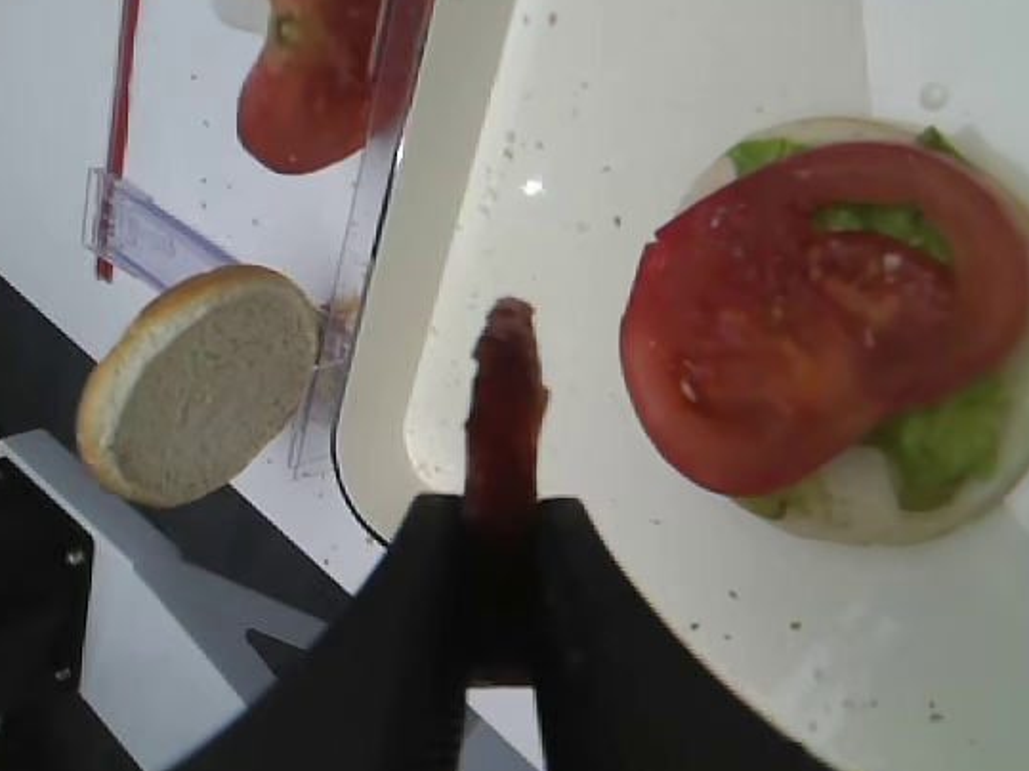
(1) What's the minimum gripper opening that fits around the tomato slice at [774, 336] (metres)?
Solution: 0.058 m
(2) How far back from the lens is the tomato slice at [774, 336] (metres)?
Solution: 0.202 m
(3) Guess the length of the tomato slice at [774, 336]. [metres]
Solution: 0.088 m
